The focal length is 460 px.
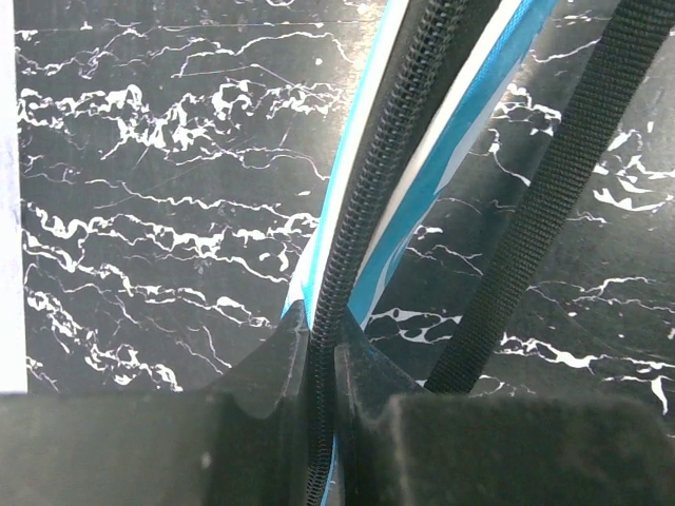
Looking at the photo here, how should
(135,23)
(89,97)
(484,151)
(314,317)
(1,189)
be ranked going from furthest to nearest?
(1,189), (89,97), (135,23), (484,151), (314,317)

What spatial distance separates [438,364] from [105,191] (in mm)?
387

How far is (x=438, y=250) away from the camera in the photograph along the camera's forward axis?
13.12 inches

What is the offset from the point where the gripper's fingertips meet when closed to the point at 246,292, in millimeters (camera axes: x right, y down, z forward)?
(-78, 17, 269)

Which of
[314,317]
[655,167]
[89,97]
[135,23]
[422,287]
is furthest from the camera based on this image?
[89,97]

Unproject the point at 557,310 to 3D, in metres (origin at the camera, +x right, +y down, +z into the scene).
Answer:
(0.145, 0.038, 0.303)

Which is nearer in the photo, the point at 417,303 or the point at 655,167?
the point at 655,167

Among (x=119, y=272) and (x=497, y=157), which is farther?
(x=119, y=272)

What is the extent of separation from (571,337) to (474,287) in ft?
0.228

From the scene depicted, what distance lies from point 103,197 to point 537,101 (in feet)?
1.409

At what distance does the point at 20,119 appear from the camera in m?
0.538

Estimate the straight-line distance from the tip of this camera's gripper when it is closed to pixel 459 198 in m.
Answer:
0.203

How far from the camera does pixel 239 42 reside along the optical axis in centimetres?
38.5

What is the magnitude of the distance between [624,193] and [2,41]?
2.128 feet

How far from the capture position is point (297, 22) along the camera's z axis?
0.359m

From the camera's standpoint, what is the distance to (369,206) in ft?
0.281

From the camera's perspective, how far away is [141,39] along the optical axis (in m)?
0.434

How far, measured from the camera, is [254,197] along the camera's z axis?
1.312ft

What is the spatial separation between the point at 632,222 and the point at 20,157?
2.088ft

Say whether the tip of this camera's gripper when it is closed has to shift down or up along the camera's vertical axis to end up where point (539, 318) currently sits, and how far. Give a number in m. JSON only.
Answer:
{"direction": "down", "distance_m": 0.025}

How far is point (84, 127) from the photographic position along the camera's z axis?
0.487m

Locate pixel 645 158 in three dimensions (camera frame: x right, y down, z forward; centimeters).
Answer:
(18.1, -5.5, 27.1)

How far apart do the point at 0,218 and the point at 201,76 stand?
350 millimetres

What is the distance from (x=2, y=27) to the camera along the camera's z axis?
518mm

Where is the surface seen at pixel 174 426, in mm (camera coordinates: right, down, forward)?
(-11, 12, 31)

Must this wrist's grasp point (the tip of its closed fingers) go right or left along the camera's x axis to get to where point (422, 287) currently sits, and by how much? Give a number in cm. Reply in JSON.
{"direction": "right", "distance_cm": 6.8}

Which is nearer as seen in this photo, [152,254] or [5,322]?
[152,254]
